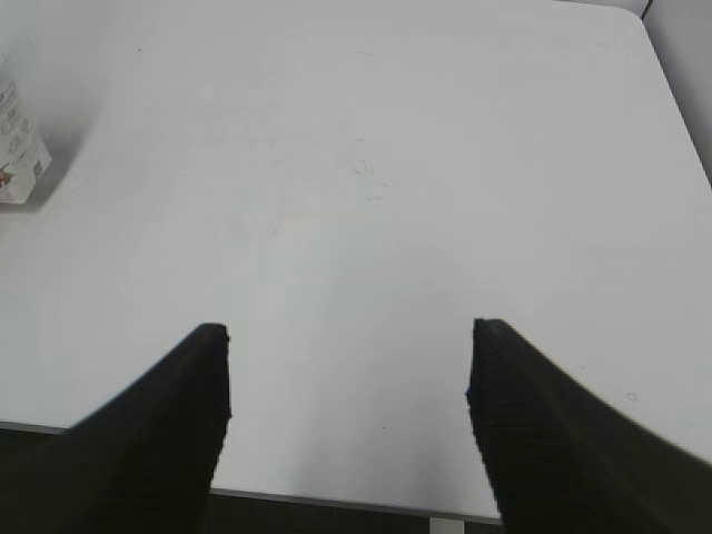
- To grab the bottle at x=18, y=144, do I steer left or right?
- To center on the bottle at x=18, y=144, the arm must translate left.
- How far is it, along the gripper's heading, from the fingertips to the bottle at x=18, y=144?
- The forward offset of the bottle at x=18, y=144 from the gripper's fingertips along the gripper's pointing direction is 28.7 cm.
